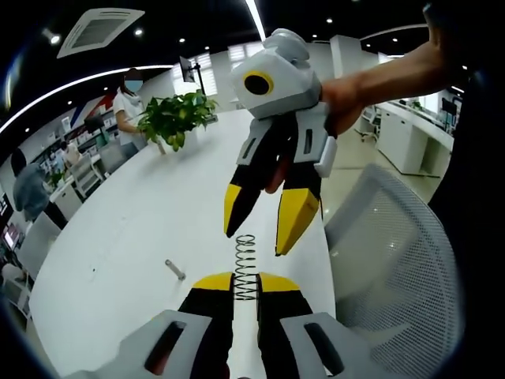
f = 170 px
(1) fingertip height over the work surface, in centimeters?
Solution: Approx. 15.5 cm.
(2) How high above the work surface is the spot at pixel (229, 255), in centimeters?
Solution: Approx. 0.0 cm.
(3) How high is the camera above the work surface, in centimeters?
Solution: Approx. 27.1 cm.
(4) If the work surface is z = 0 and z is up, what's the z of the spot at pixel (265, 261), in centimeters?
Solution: Approx. 0.0 cm.
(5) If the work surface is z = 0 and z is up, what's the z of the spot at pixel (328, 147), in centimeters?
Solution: Approx. 22.1 cm.
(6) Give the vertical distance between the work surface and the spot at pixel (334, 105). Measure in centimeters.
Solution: Approx. 24.5 cm.
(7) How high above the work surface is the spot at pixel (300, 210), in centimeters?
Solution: Approx. 19.1 cm.
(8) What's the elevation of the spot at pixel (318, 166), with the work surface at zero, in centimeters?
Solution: Approx. 21.0 cm.
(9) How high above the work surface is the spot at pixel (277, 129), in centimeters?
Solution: Approx. 22.3 cm.
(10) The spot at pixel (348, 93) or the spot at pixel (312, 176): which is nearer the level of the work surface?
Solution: The spot at pixel (312, 176).
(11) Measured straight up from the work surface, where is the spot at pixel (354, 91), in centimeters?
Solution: Approx. 26.4 cm.
